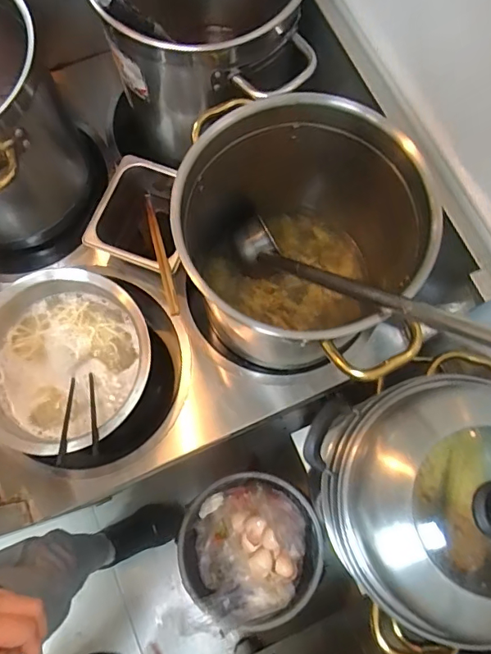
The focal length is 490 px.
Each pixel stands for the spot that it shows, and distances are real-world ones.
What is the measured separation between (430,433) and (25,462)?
1.967ft

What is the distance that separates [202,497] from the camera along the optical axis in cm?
94.8

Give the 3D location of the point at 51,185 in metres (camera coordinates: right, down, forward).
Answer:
(-0.312, -0.227, 0.778)

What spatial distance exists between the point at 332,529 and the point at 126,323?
0.42m

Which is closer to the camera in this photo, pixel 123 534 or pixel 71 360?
pixel 71 360

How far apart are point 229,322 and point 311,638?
69.8cm

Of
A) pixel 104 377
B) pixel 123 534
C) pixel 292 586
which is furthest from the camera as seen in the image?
pixel 123 534

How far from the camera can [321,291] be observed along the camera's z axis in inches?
32.26

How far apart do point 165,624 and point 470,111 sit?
157.2 centimetres

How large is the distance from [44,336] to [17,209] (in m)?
0.20

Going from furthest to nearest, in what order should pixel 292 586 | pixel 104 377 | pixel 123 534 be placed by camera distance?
1. pixel 123 534
2. pixel 292 586
3. pixel 104 377

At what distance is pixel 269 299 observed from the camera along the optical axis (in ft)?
2.71

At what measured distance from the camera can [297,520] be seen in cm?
101.2

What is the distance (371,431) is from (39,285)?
0.52 metres

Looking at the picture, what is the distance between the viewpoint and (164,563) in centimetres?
119.9

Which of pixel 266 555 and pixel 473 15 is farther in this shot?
pixel 473 15

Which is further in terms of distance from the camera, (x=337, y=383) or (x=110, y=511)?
(x=110, y=511)

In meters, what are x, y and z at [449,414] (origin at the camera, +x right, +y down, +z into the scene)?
(0.227, 0.098, 0.545)

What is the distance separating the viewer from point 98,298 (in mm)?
780

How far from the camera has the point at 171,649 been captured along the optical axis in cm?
111.5

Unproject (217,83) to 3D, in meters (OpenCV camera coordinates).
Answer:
(-0.039, -0.342, 0.683)

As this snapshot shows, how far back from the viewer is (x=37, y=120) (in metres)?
0.66

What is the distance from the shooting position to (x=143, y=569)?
119.3 centimetres
